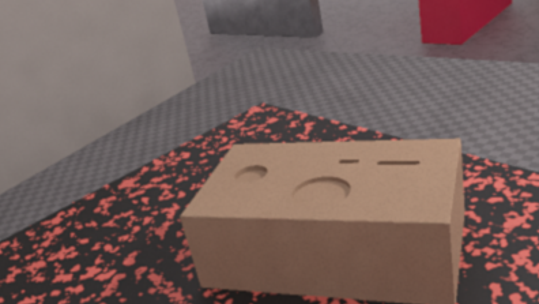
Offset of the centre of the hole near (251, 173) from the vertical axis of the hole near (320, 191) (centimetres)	5.7
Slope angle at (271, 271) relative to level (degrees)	90
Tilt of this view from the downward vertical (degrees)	64
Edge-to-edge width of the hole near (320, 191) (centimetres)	3.6
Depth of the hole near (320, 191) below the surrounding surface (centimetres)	0.3
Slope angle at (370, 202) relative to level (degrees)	0
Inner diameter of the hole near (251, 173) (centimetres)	2.2
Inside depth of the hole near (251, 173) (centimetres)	0.4
